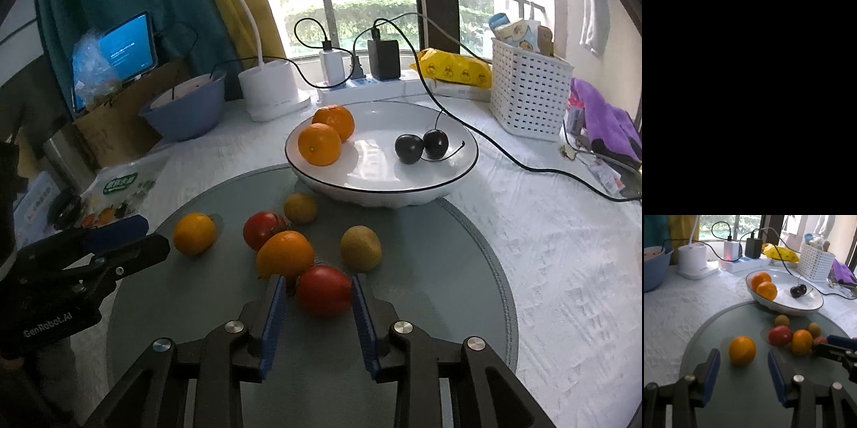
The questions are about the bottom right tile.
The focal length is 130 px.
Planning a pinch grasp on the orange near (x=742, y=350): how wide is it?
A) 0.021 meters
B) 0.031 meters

B)

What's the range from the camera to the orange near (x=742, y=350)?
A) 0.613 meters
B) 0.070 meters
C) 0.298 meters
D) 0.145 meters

D)

